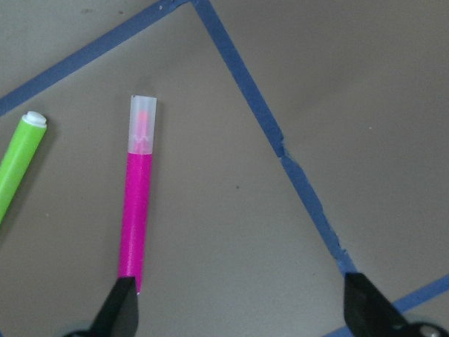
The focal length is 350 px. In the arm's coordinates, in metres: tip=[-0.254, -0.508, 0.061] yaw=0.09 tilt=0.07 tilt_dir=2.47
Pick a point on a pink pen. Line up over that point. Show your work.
Pink pen: at (142, 106)
Where the gripper would land: (236, 241)
Offset right in the picture ≈ -0.054 m
Offset up in the picture ≈ 0.087 m
Picture right, in the arm's axes = (cos(yaw), sin(yaw)) = (cos(0.09), sin(0.09)) = (0.996, 0.090)
Picture up, in the arm's axes = (-sin(yaw), cos(yaw)) = (-0.090, 0.996)
Move = offset right * picture right + offset up * picture up = -0.054 * (0.996, 0.090) + 0.087 * (-0.090, 0.996) = (-0.062, 0.082) m
Goal = tip + move = (-0.254, -0.508) + (-0.062, 0.082) = (-0.316, -0.426) m
Distance to move = sqrt((-0.062)^2 + 0.082^2) = 0.103 m
Lined up to begin with (within 0.02 m)? 0.103 >= 0.02, so no
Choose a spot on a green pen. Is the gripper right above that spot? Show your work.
Green pen: at (30, 129)
Where the gripper would land: (236, 241)
Offset right in the picture ≈ -0.125 m
Offset up in the picture ≈ 0.075 m
Picture right, in the arm's axes = (cos(yaw), sin(yaw)) = (cos(0.09), sin(0.09)) = (0.996, 0.090)
Picture up, in the arm's axes = (-sin(yaw), cos(yaw)) = (-0.090, 0.996)
Move = offset right * picture right + offset up * picture up = -0.125 * (0.996, 0.090) + 0.075 * (-0.090, 0.996) = (-0.131, 0.063) m
Goal = tip + move = (-0.254, -0.508) + (-0.131, 0.063) = (-0.385, -0.445) m
Distance to move = sqrt((-0.131)^2 + 0.063^2) = 0.145 m
Lined up (within 0.02 m)? 0.145 >= 0.02, so no
